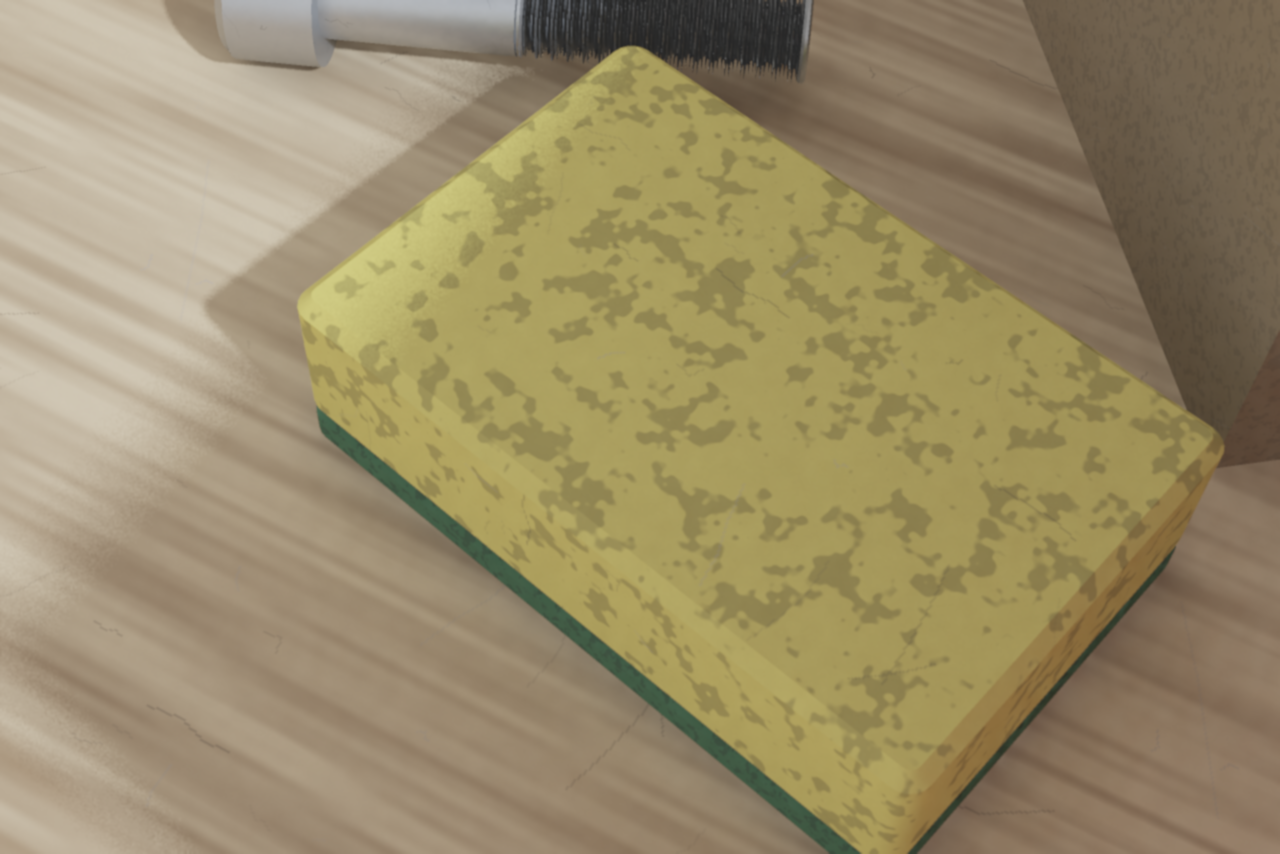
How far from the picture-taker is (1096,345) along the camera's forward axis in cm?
29.8

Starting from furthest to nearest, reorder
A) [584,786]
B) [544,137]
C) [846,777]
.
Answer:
[544,137] > [584,786] > [846,777]

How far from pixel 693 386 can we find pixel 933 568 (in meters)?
0.04

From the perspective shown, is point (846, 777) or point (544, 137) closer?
point (846, 777)

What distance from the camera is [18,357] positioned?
0.952 feet

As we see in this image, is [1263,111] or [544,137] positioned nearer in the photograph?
[1263,111]

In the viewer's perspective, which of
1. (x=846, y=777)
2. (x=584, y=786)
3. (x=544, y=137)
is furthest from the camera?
(x=544, y=137)

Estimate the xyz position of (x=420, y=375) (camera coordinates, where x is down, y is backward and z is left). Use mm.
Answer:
(-7, -253, 28)

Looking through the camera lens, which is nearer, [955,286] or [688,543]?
[688,543]

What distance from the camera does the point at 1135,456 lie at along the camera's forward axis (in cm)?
24.9

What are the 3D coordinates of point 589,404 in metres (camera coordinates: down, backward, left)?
(-0.003, -0.251, 0.006)

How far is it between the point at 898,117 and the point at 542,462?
110 millimetres

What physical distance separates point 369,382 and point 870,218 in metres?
0.07

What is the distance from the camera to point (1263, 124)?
25.5 cm

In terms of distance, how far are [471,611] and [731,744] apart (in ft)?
0.14

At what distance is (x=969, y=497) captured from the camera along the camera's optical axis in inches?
9.64

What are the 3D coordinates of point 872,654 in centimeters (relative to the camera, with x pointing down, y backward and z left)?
(2.7, -23.2, -2.7)

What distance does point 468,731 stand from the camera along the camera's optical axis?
259mm

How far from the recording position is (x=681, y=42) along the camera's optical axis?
0.31m

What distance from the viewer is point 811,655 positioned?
232 millimetres

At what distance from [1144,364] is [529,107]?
0.11m

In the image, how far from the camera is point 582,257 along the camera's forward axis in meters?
0.27

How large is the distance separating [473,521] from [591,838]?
45 millimetres
